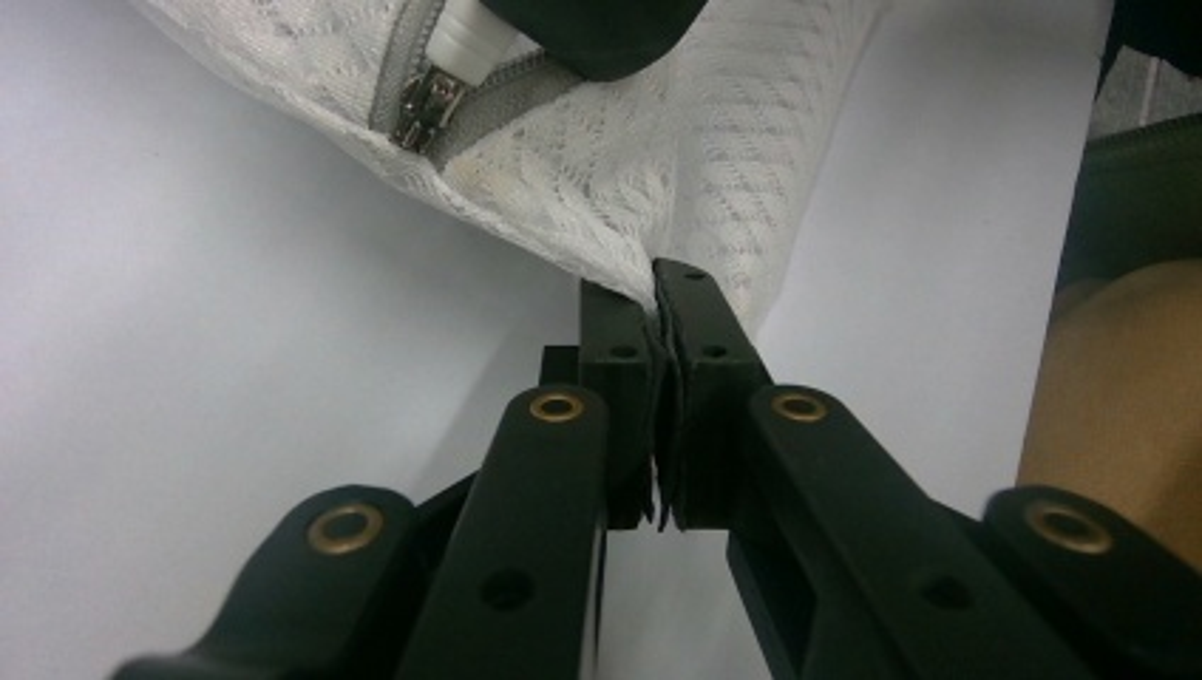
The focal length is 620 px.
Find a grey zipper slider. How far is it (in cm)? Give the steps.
Location: (432, 94)
Edges: (403, 145), (444, 74)
Size in the image = √((444 - 403)² + (145 - 74)²) = 82 px
Actual size ≈ 1.1 cm
Depth = focal length × actual size / size in the image = 620 × 1.1 / 82 = 8.3 cm
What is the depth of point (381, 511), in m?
0.061
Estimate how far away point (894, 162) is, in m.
0.146
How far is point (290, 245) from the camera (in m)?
0.108
